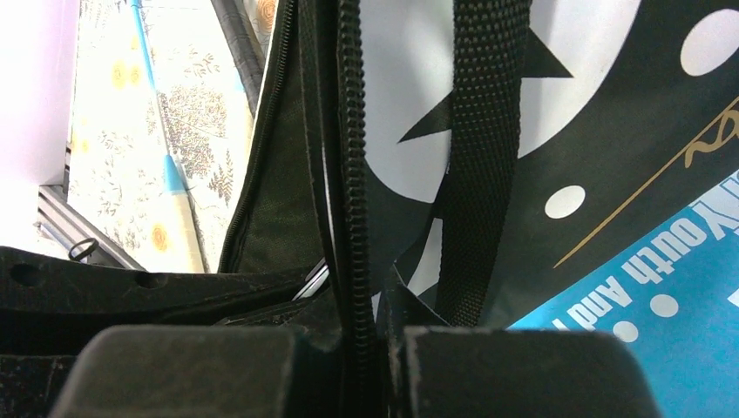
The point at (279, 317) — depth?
14 cm
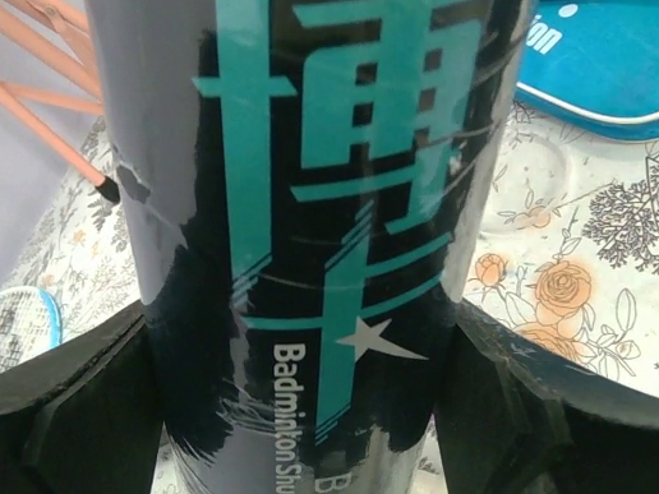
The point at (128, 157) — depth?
8 cm
